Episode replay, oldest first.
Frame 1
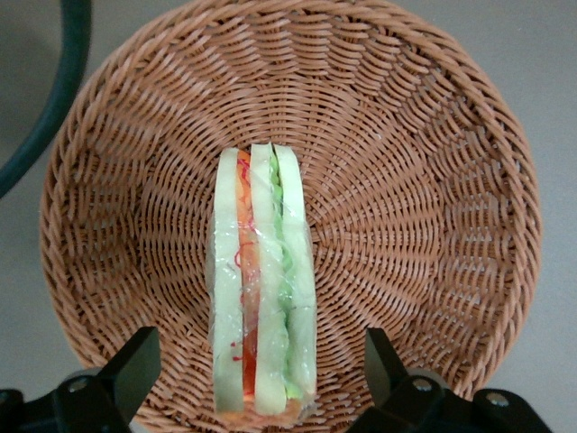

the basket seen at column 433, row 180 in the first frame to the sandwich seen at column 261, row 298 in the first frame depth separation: 2.9 in
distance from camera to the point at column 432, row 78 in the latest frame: 7.9 in
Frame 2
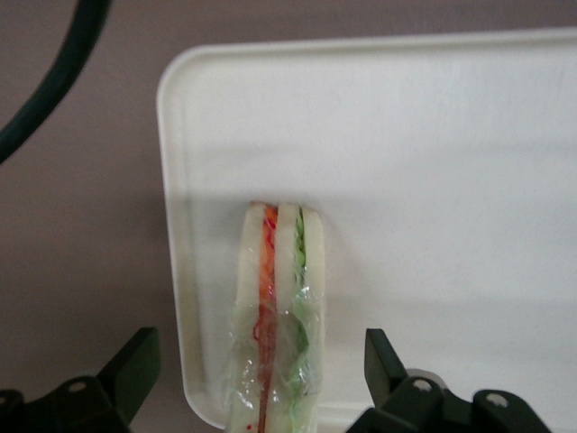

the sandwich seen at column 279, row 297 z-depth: 7.6 in
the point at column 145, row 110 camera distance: 9.0 in
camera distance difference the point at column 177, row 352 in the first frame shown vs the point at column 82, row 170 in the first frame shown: 1.7 in
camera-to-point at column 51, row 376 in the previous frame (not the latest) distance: 11.0 in
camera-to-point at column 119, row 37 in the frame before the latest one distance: 9.6 in
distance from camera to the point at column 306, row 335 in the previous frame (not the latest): 6.2 in
